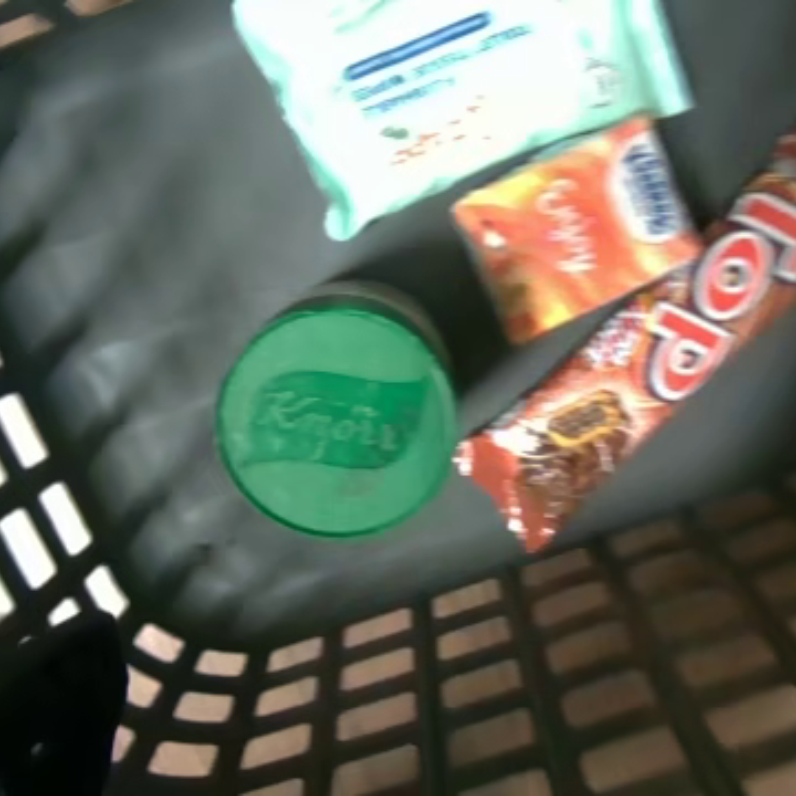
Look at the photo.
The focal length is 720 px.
If the robot picked up the red snack packet at (551,449), it would carry it to the pale green plastic wipes packet at (427,87) by moving it to the left in the frame.
Considering only the image's vertical axis, the way the red snack packet at (551,449) lies from the pale green plastic wipes packet at (427,87) is down.
